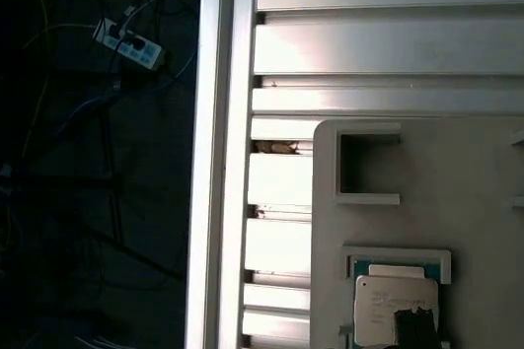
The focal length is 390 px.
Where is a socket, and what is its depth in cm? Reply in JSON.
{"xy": [143, 51], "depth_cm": 124.5}
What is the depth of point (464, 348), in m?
0.21
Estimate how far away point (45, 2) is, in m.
1.36
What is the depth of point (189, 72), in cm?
119.9
